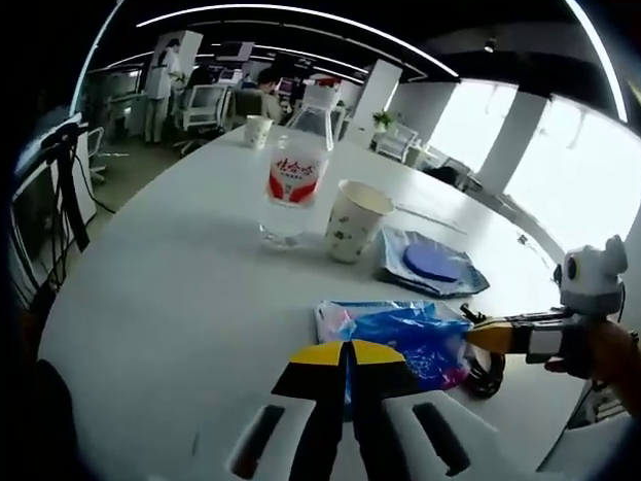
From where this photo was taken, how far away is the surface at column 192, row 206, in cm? About 26.1 cm.
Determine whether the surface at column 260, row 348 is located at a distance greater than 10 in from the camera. no
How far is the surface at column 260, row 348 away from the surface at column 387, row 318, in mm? Close to 106 mm.
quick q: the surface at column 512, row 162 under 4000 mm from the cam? yes
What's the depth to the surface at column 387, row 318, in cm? It's about 16.7 cm away.
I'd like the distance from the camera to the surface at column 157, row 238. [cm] The surface at column 157, row 238 sits about 19.9 cm away.
